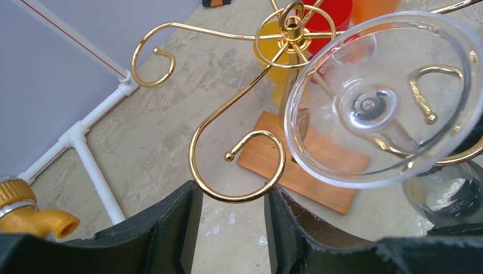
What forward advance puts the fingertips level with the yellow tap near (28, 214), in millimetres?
12

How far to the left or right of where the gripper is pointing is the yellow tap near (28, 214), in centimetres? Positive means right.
-18.1

